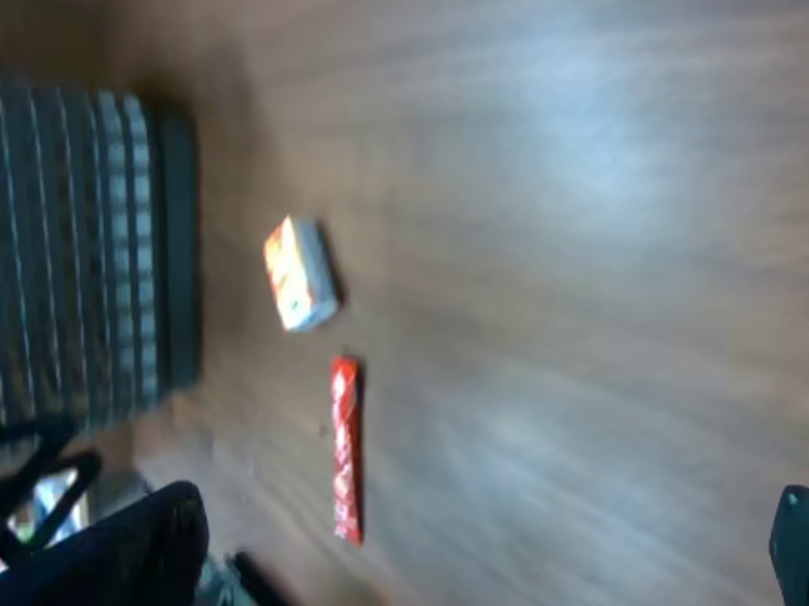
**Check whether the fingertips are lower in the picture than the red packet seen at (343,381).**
Yes.

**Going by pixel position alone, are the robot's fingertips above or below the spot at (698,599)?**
In the picture, the robot's fingertips are above the spot at (698,599).

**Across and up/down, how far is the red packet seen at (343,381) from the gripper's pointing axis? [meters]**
It's 0.112m left and 0.171m down.

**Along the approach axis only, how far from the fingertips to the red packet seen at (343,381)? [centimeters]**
That'd be 30.4cm.

